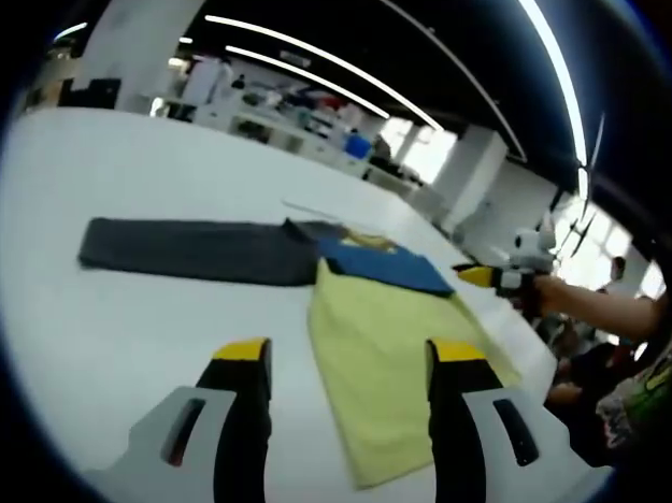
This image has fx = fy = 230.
> Please determine how far apart pixel (186, 371) and the shirt seen at (398, 342) are. Report lengths in metres. Digits only.
0.23
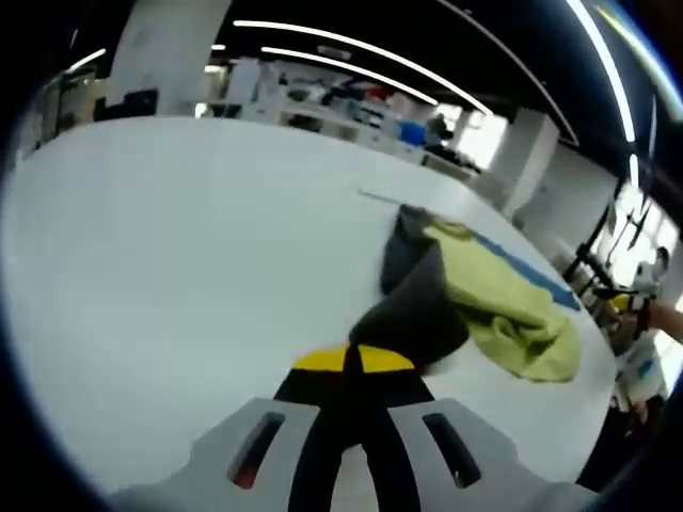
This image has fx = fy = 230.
> Please determine how far apart the table seen at (159, 266) and pixel (386, 268) are. Report lengths in metres. Digits only.
0.22
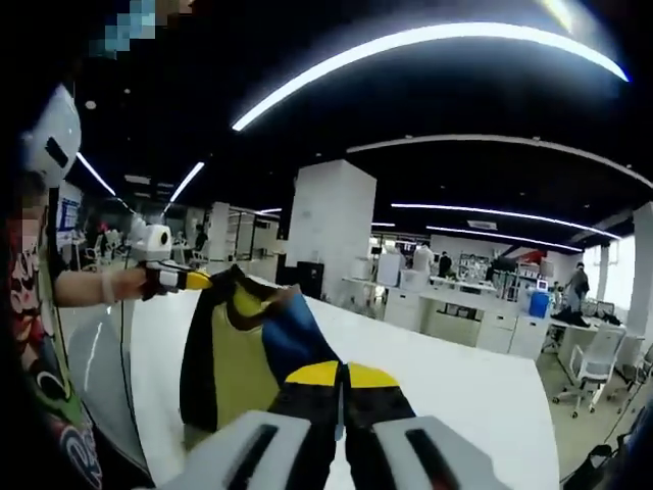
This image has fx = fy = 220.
> Please determine how far apart pixel (308, 80) and the white counter seen at (449, 383) are. Report lengths in metres. Digits only.
2.26
